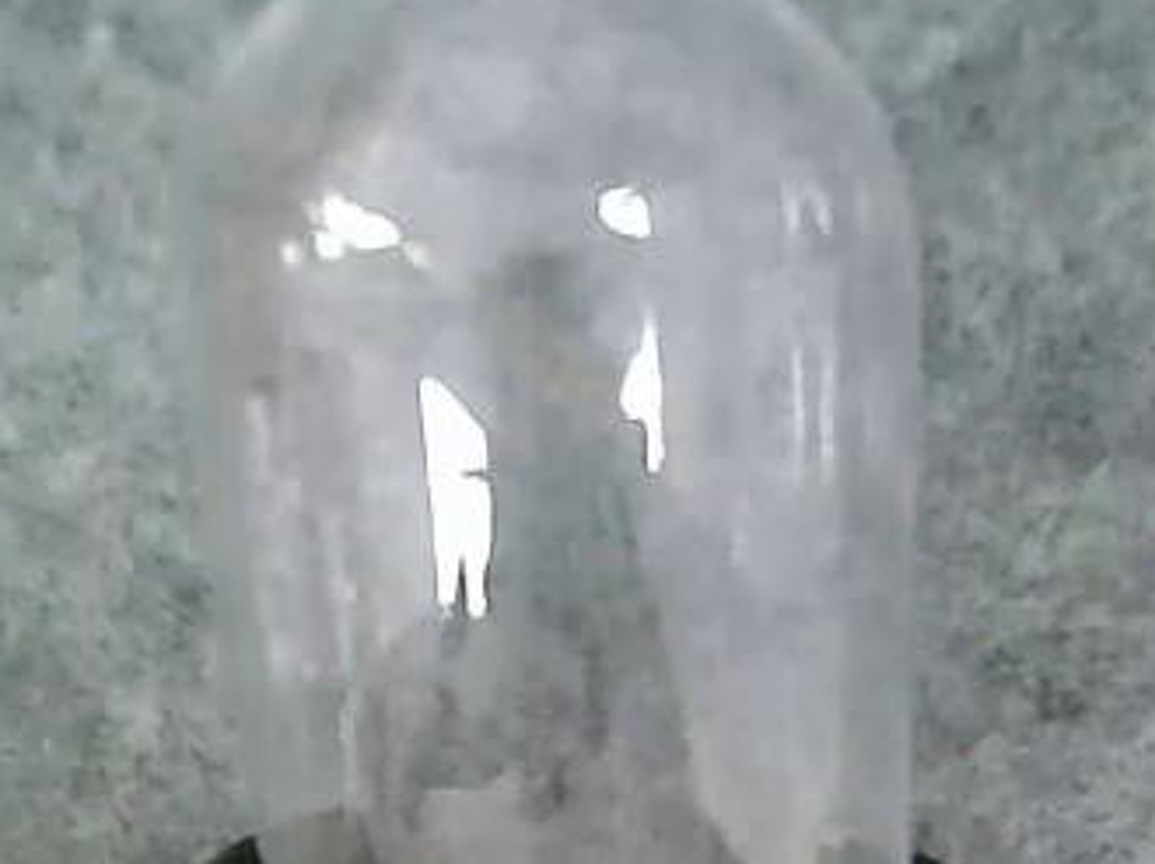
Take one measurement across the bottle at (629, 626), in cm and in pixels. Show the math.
Physical span ≈ 5.1 cm
Opposite edges: (225, 626), (908, 626)
Span in the image = 908 − 225 = 683 px
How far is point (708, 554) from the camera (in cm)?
11.1
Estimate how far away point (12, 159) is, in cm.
10.7
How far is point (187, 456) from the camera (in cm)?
11.3
